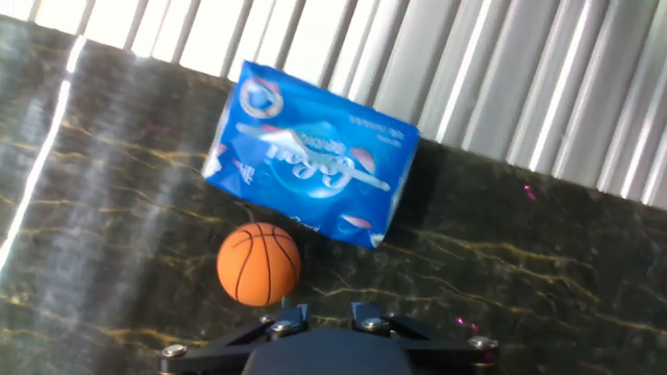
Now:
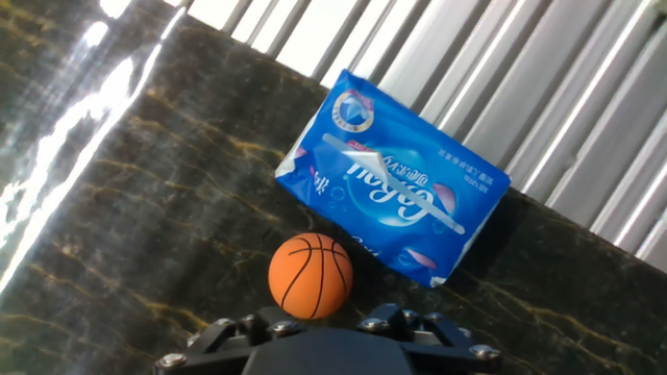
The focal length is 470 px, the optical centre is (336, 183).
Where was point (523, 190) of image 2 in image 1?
[438, 138]
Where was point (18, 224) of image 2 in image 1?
out of view
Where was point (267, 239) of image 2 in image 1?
[212, 241]
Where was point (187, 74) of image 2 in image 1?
[96, 98]
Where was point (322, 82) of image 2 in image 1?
[229, 78]
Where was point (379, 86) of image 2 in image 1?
[284, 70]
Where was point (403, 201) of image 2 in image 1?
[327, 172]
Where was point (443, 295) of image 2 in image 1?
[389, 253]
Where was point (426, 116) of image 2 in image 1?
[334, 88]
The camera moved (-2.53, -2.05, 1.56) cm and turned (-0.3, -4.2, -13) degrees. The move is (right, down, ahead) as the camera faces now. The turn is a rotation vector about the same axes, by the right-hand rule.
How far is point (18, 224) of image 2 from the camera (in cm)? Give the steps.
Same point in image 1: out of view, so can't triangulate
Depth ~ 38.3 cm
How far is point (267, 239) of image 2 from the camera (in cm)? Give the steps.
Same point in image 1: (212, 241)
Lens distortion: small
Corrected for the turn = (212, 241) rotated by (0.3, 4.2, 13) degrees = (239, 213)
Parallax in x = 239 - 267 = -28 px
Pixels from centre = 239 - 336 = -97 px
Depth = (focal length * move right - pixels from centre * move ahead) / parallax = (470 * (-2.53) - (-97) * 1.56) / (-28) = (-1189.1 - (-151.32)) / (-28) = -1037.78 / (-28) = 37.1 cm
